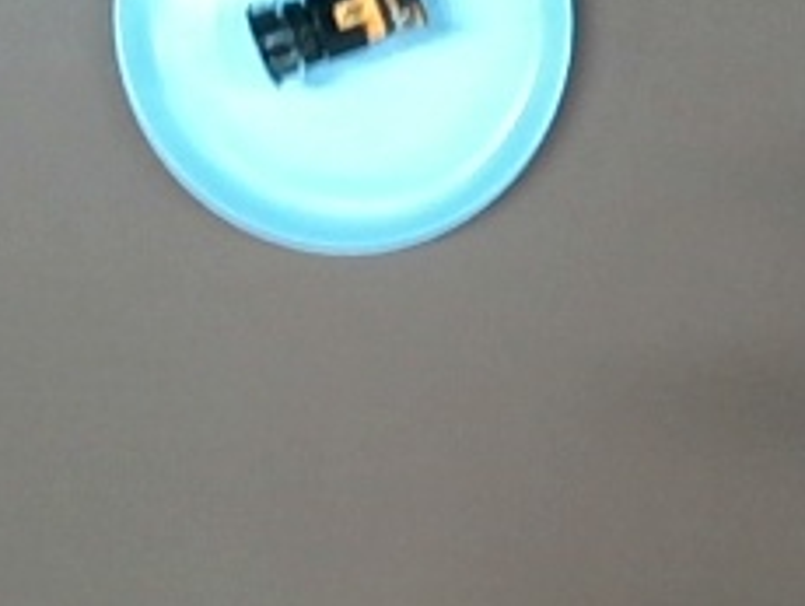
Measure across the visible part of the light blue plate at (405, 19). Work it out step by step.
Real span ≈ 18.5 cm
Endpoints: (117, 19), (572, 19)
Span in the image = 572 - 117 = 455 px
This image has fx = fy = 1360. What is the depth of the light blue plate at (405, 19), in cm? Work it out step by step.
Distance from the camera = focal length × real span / span in the image = 1360 × 18.5 / 455 = 55.3 cm
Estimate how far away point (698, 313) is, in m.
0.577
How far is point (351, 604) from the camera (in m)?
0.607
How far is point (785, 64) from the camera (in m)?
0.558
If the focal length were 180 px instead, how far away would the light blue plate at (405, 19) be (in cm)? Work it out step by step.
Distance from the camera = focal length × real span / span in the image = 180 × 18.5 / 455 = 7.3 cm
